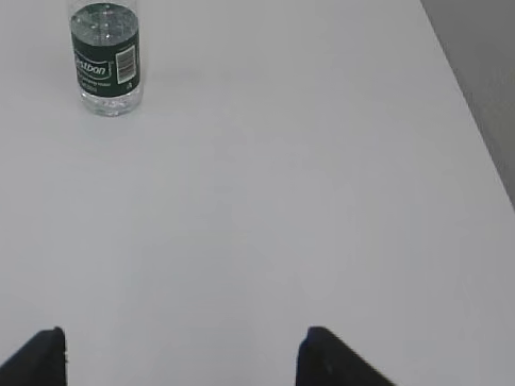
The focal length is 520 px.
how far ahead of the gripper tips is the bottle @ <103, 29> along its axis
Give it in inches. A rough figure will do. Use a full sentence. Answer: The axial distance from the jaws to the bottle @ <103, 29> is 14 inches.
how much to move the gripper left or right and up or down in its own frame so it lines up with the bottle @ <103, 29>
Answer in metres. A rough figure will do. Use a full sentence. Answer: The alignment correction needed for the bottle @ <103, 29> in the tool frame is 0.05 metres left and 0.05 metres up.
